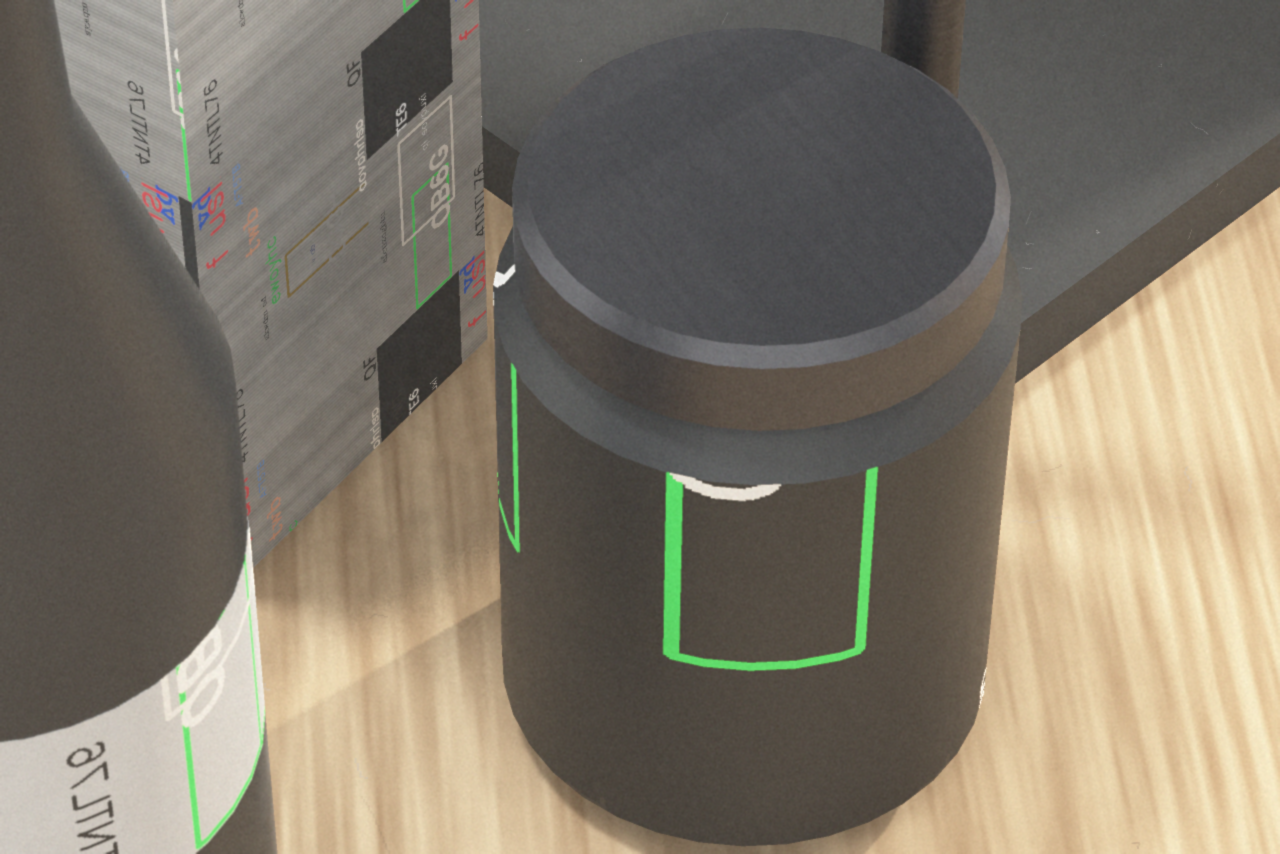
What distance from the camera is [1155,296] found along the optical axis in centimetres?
67.2

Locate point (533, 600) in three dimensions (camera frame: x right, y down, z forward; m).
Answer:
(-0.014, 0.023, 0.575)

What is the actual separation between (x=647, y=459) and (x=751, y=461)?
0.52 inches

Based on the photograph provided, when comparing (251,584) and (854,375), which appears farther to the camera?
(854,375)

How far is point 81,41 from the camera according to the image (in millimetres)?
562

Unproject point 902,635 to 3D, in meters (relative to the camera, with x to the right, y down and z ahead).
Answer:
(0.035, 0.028, 0.564)

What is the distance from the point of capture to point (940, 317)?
530 mm

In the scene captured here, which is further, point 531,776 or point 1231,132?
point 1231,132

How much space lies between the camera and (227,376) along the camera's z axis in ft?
1.51

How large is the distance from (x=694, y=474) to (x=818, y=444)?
16mm

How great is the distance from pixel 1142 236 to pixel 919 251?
0.443 feet

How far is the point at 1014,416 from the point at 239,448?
211mm

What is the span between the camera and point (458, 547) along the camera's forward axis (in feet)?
2.08

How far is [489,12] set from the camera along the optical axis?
69.8 centimetres

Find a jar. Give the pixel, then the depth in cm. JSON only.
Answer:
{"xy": [752, 433], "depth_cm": 53.4}

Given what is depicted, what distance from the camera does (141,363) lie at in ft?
1.45

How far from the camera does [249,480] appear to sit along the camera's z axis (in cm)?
61.6

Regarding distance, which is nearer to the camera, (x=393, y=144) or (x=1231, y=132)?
(x=393, y=144)
